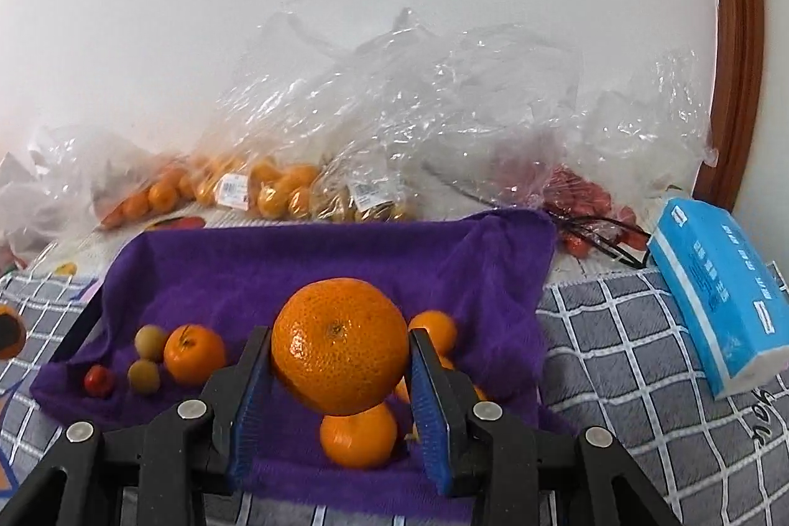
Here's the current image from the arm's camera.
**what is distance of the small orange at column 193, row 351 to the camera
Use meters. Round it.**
Approximately 0.22m

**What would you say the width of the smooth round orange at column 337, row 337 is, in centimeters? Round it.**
Approximately 4cm

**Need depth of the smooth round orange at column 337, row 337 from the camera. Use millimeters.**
Approximately 101mm

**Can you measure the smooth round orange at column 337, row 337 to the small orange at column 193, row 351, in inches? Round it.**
Approximately 6in

